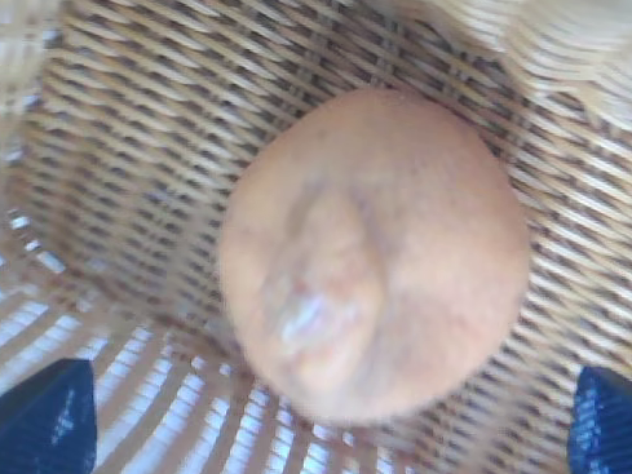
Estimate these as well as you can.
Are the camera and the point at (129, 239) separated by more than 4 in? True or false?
true
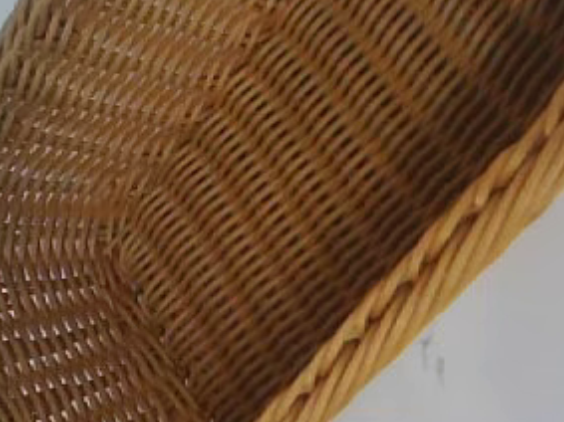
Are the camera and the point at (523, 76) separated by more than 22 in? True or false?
false
